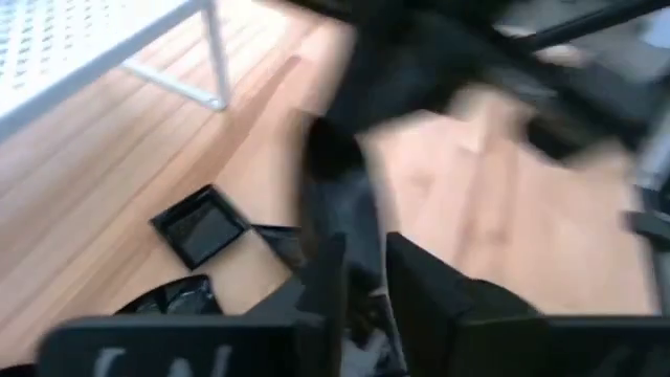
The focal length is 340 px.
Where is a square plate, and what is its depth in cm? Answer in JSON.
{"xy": [201, 224], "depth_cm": 30.0}
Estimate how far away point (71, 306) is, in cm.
25.6
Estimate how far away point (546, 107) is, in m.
0.139
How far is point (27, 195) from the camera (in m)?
0.302
